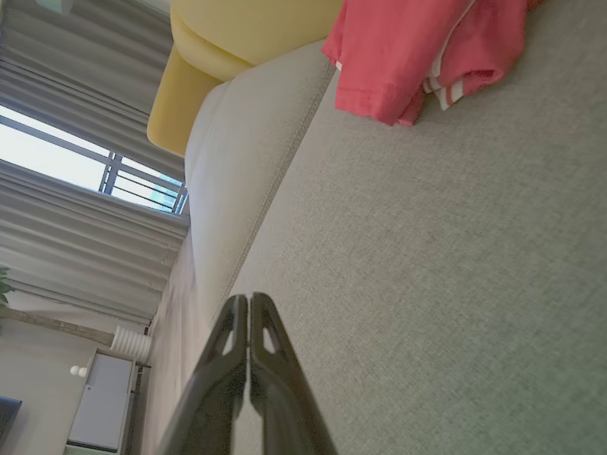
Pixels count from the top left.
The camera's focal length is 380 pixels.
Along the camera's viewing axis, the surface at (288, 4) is 0.66 m out.
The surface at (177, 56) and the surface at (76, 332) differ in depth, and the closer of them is the surface at (177, 56).
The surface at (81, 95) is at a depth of 3.16 m.
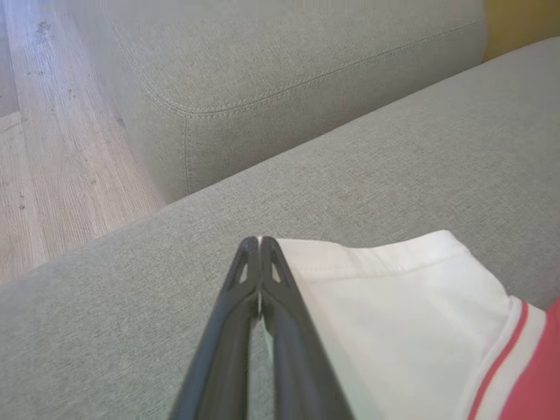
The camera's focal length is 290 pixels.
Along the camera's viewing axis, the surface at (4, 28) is 0.90 m out.
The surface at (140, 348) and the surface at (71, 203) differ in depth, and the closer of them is the surface at (140, 348).
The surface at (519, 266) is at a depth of 0.18 m.
